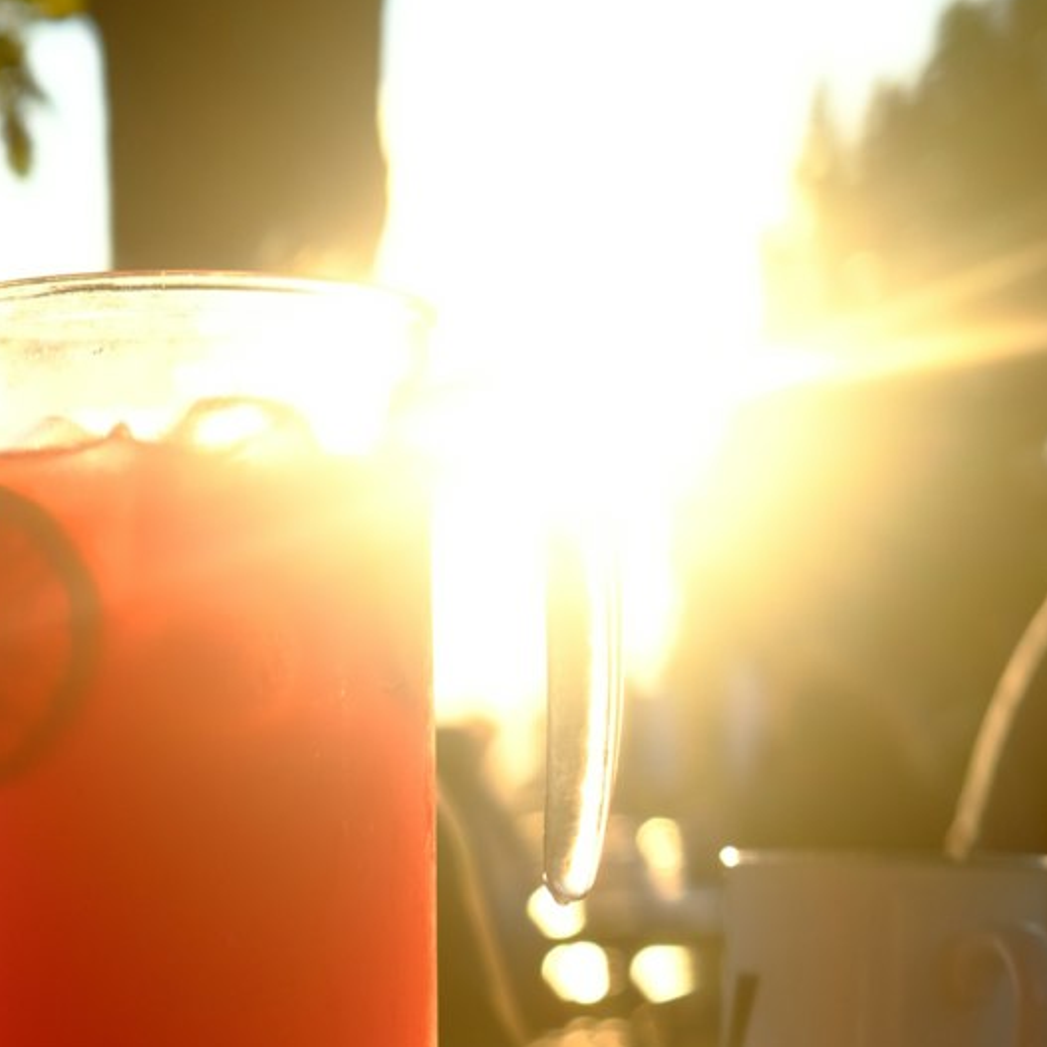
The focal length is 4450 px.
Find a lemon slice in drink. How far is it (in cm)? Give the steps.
Pixel: (26, 638)
Edges: (10, 783), (32, 497)
Apparent span = √((32 − 10)² + (783 − 497)²) = 287 px
Real span ≈ 5.4 cm
Depth = focal length × real span / apparent span = 4450 × 5.4 / 287 = 83.7 cm
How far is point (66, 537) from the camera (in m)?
0.831
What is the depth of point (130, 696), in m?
0.827
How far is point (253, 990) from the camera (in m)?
0.825
